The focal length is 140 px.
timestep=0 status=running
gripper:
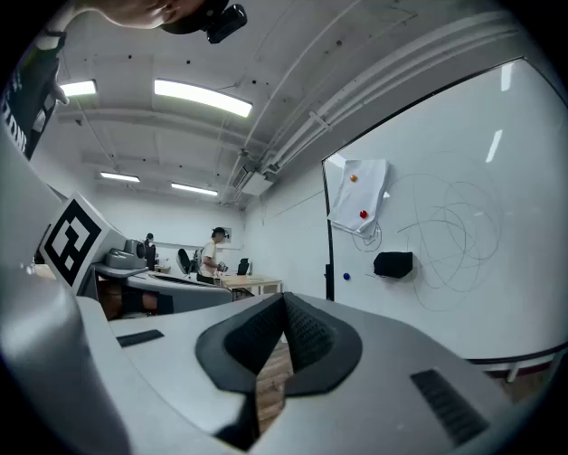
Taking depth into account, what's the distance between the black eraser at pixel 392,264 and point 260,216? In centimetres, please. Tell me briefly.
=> Best guess: 383 centimetres.
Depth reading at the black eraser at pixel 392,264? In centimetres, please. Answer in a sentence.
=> I'd say 34 centimetres.
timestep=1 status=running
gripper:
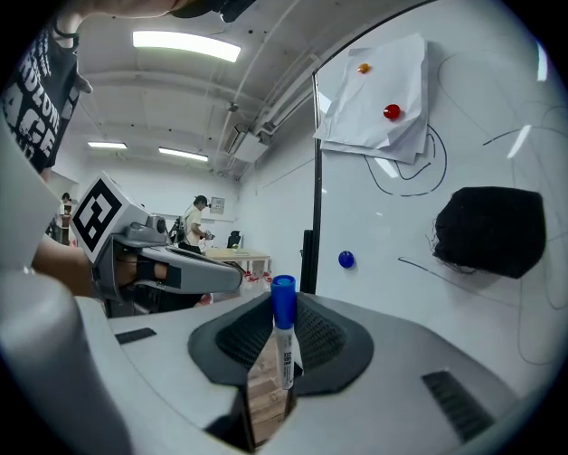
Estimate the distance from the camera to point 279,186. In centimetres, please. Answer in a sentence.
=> It's roughly 237 centimetres from the lens.
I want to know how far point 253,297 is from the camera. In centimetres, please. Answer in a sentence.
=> It's roughly 10 centimetres from the lens.
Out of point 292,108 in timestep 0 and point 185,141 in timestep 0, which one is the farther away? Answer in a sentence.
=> Point 185,141 in timestep 0 sits farther back.
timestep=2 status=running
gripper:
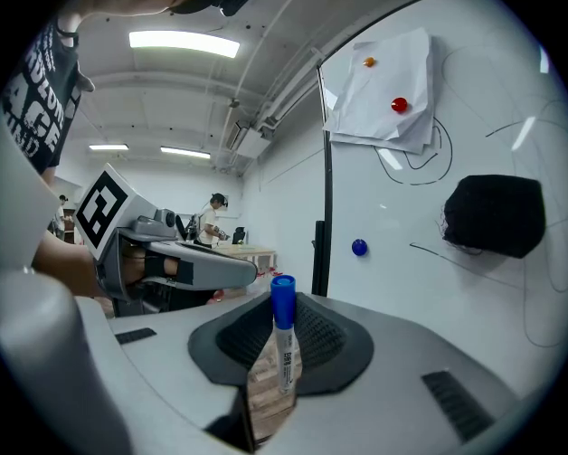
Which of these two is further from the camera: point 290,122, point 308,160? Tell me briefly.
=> Farther: point 290,122
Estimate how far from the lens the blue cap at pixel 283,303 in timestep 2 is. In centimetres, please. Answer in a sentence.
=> It's about 10 centimetres away.
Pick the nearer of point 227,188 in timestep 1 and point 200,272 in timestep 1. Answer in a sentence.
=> The closer one is point 200,272 in timestep 1.
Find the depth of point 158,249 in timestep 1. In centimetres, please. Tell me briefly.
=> Close to 11 centimetres.
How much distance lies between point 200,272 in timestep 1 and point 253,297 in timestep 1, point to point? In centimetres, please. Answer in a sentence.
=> I'd say 6 centimetres.
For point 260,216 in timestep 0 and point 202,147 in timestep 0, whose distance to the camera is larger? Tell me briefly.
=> point 260,216 in timestep 0
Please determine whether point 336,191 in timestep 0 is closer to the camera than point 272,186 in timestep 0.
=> yep
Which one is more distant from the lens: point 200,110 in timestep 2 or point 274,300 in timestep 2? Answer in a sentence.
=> That's point 200,110 in timestep 2.
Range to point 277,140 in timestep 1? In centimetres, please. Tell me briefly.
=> Roughly 262 centimetres from the viewpoint.
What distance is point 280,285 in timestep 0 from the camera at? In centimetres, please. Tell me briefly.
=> 259 centimetres or so.
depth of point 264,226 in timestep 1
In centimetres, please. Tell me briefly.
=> Estimated at 277 centimetres.
